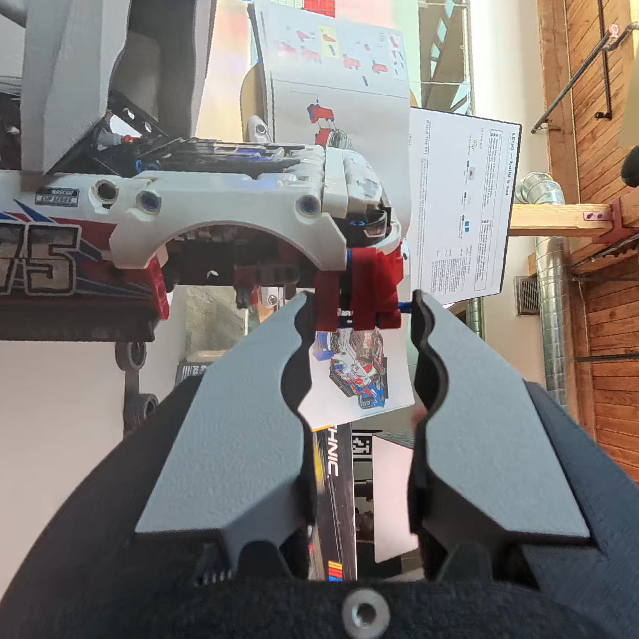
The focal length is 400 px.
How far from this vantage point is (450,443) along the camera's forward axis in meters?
0.074

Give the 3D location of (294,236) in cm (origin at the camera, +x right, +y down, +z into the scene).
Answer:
(-0.7, -2.6, 13.3)

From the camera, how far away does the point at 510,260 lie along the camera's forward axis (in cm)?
399.5

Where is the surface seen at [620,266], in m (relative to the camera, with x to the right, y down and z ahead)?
(2.725, -0.471, 3.338)

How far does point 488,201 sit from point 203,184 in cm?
62.3

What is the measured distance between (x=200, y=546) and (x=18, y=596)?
2.3cm

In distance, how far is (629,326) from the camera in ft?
10.583

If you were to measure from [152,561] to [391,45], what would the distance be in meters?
0.593

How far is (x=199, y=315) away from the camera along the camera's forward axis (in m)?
0.790

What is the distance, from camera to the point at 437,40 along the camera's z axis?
467.4 centimetres

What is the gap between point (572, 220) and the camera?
2668 millimetres

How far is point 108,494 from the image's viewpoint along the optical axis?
0.072m

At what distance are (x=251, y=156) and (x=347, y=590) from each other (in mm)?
154

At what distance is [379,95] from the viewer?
0.501 meters

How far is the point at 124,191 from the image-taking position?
0.449ft

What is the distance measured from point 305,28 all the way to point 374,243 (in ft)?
1.422

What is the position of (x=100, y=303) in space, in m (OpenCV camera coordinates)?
(-0.071, -0.005, 0.145)
